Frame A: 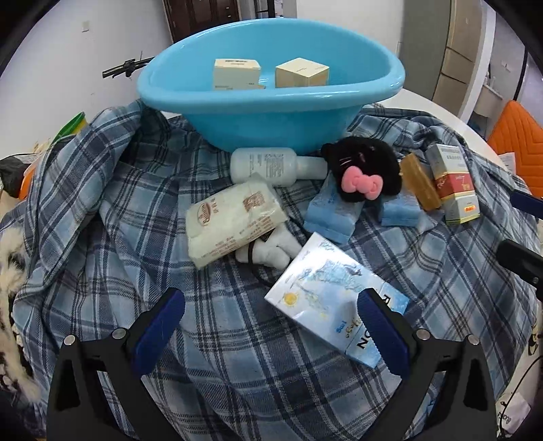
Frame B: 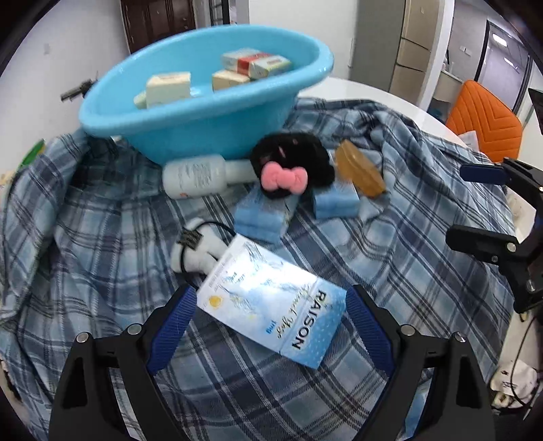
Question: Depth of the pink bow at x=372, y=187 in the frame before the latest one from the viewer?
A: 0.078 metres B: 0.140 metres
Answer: B: 0.140 metres

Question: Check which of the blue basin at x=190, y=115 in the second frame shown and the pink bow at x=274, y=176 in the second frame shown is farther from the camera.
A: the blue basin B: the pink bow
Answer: B: the pink bow

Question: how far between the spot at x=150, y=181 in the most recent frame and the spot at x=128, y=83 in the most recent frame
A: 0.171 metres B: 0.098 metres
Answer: A: 0.171 metres

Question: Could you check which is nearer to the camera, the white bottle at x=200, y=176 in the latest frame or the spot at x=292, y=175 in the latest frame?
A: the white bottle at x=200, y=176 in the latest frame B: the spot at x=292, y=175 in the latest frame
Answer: B: the spot at x=292, y=175 in the latest frame

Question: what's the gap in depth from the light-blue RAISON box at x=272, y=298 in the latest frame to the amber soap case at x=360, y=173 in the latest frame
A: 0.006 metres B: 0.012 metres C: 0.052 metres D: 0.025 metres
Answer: C: 0.052 metres

